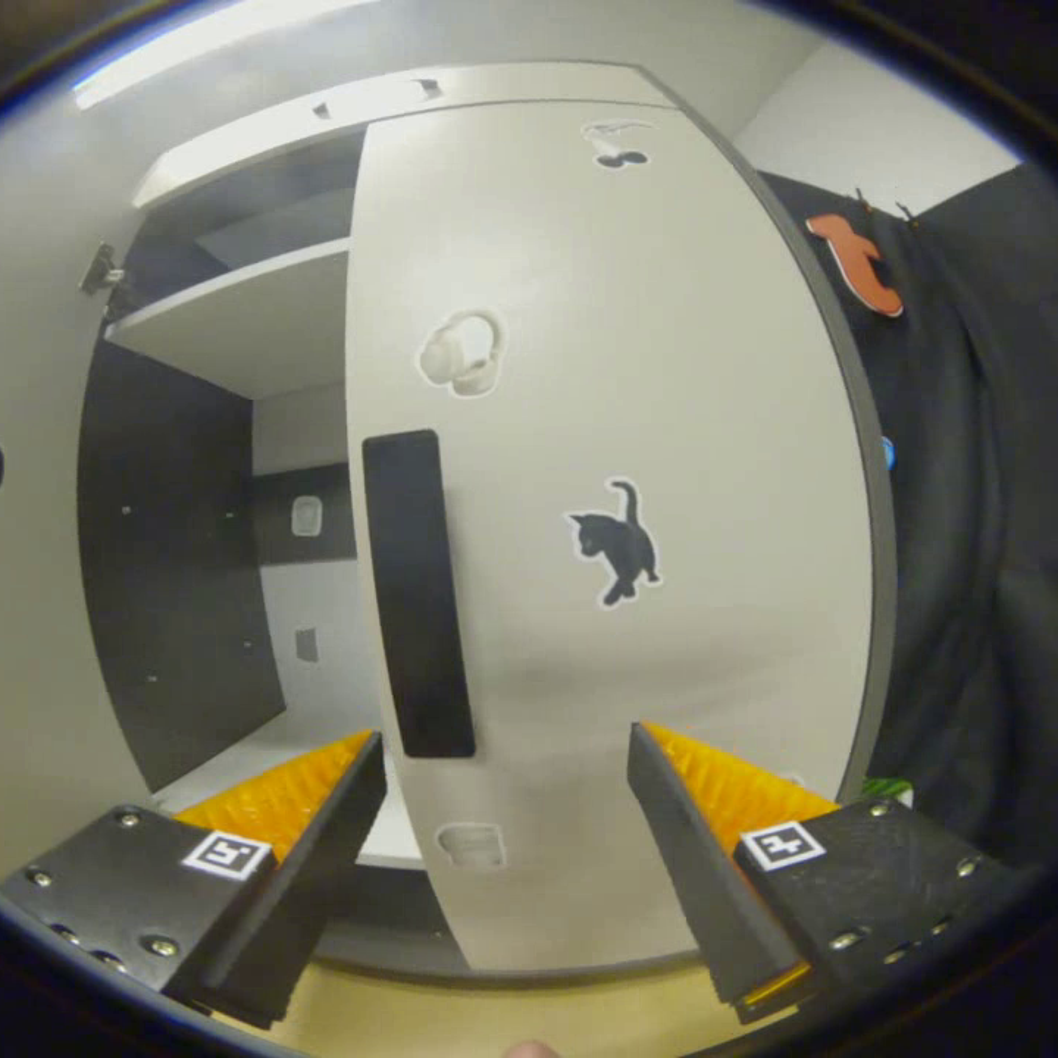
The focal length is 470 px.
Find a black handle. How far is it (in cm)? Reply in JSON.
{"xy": [403, 494], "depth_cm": 16.5}
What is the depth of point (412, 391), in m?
0.199
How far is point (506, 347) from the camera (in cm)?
19.5
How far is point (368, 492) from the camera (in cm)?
16.6
